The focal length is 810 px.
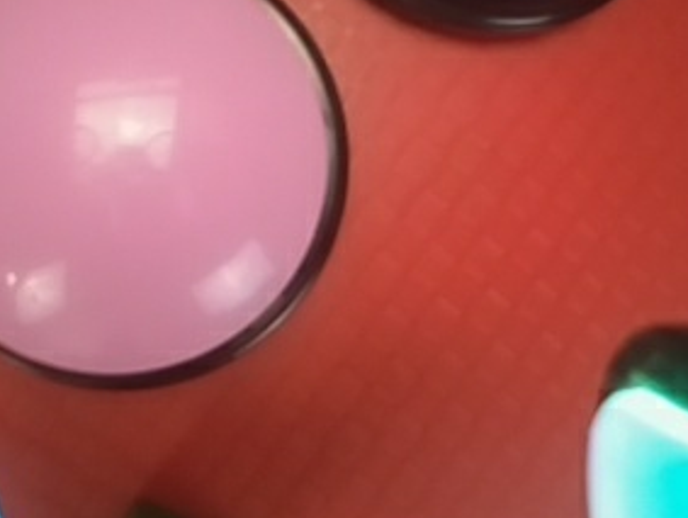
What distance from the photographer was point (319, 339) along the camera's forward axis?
166mm

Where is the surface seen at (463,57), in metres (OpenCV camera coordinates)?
(0.025, -0.042, 0.165)

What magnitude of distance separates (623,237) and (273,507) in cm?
9.3

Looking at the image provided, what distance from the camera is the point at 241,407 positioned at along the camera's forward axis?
0.538 ft

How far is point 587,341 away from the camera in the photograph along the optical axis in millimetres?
179

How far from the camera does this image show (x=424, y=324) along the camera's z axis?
171 millimetres

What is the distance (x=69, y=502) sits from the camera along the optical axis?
0.520 feet

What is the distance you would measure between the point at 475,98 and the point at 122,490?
0.349 ft

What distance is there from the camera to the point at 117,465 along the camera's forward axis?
16.0cm

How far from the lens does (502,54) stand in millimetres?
167

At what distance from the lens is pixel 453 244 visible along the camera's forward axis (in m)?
0.170

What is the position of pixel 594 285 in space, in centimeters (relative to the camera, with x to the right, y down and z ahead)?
(5.4, 0.6, 17.7)
